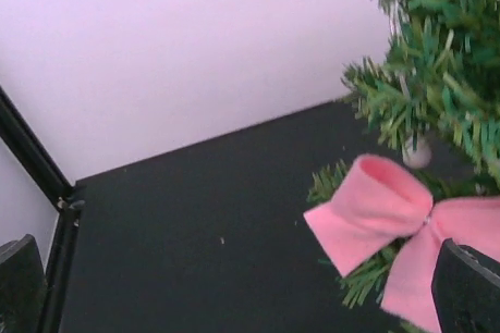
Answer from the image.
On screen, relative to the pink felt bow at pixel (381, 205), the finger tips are lower.
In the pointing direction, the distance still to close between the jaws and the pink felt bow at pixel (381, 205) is 11 cm.
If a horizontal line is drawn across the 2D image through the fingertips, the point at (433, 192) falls above it.
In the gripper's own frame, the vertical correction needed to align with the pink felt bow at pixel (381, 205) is 6 cm down.
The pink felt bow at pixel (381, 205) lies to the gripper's right.
